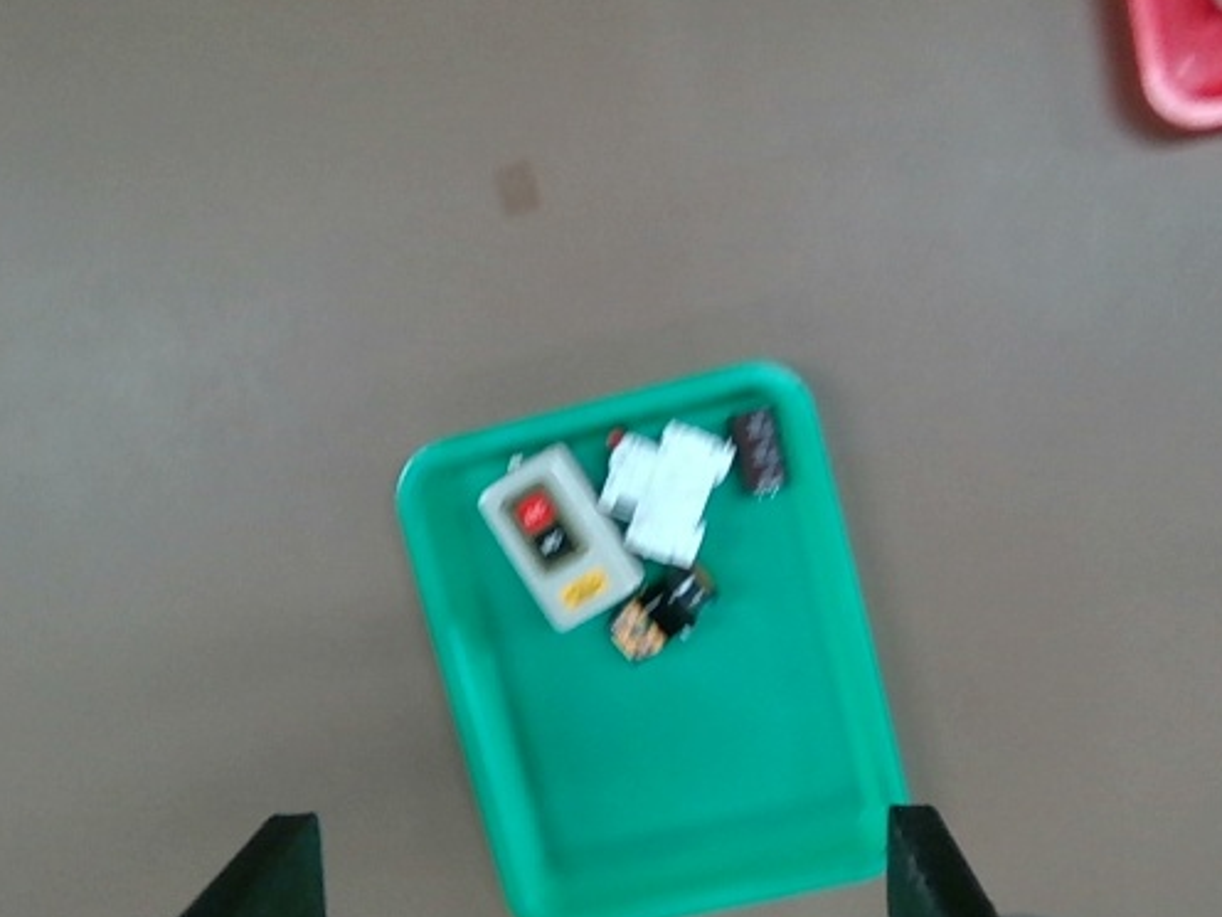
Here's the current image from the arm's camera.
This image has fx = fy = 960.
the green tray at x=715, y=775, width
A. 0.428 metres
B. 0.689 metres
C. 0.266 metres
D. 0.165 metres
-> C.
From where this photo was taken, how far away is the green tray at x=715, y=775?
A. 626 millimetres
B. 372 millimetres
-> A.
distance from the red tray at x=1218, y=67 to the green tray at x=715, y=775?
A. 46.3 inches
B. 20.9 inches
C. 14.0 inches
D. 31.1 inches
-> B.
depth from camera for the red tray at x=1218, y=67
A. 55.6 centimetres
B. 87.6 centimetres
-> A.
